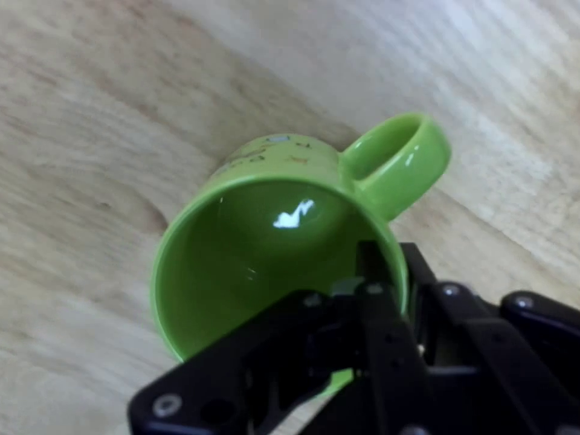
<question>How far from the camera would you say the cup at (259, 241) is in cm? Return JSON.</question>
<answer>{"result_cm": 24}</answer>
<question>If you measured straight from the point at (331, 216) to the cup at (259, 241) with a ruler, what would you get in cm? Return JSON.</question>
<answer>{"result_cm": 4}</answer>
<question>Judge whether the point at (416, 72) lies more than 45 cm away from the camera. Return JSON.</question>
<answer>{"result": false}</answer>
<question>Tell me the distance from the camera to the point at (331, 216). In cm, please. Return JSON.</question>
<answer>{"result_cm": 23}</answer>
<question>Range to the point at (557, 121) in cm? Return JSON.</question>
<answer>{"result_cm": 24}</answer>
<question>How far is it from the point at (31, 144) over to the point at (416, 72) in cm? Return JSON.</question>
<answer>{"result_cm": 20}</answer>
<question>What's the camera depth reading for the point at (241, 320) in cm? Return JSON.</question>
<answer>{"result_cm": 21}</answer>
